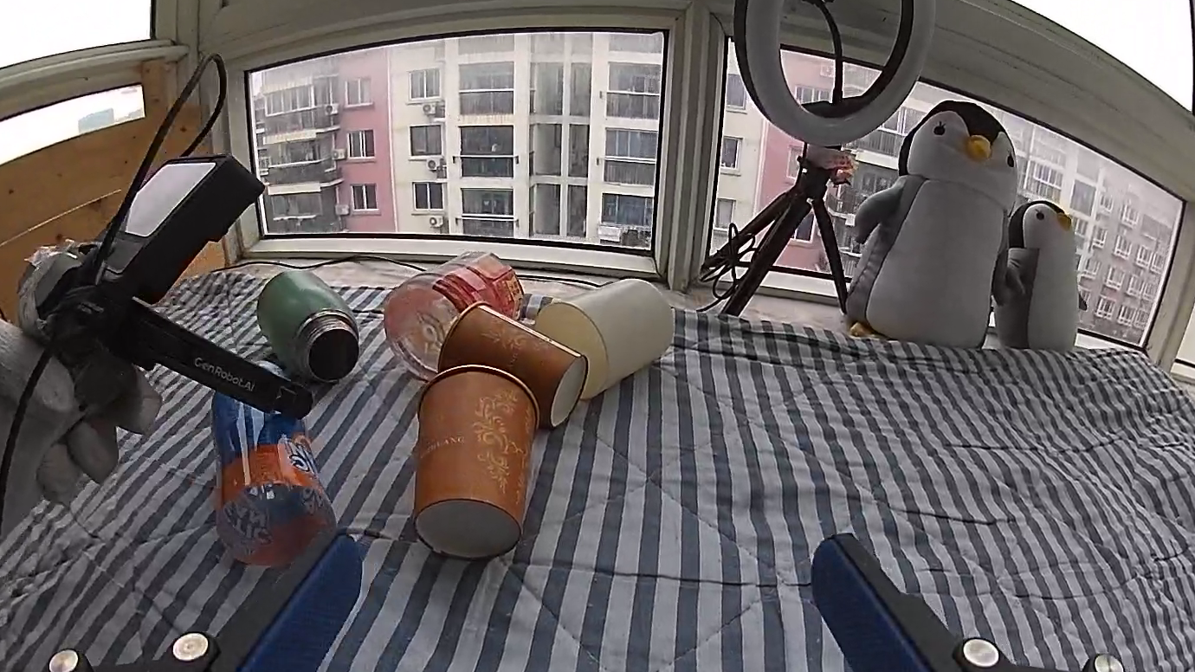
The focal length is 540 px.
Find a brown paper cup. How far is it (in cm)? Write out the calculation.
Position in the image: (478, 418)
Edge pixels: (457, 557), (485, 367)
Apparent size = √((485 − 457)² + (557 − 367)²) = 192 px
Actual size ≈ 10.5 cm
Distance from the camera = focal length × actual size ÷ apparent size = 540 × 10.5 ÷ 192 = 29.5 cm
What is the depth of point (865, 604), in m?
0.082
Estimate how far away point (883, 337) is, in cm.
53.8
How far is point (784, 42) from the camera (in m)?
0.483
